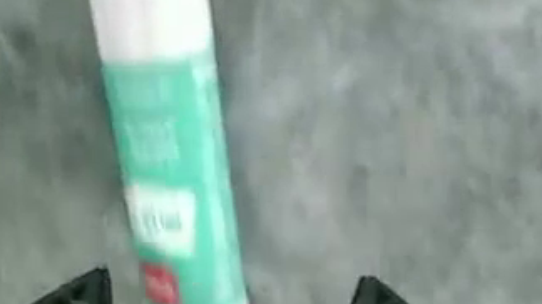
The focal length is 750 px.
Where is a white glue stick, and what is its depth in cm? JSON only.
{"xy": [169, 184], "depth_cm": 13.2}
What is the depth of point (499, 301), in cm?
16.3
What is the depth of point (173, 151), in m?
0.130
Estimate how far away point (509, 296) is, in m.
0.163
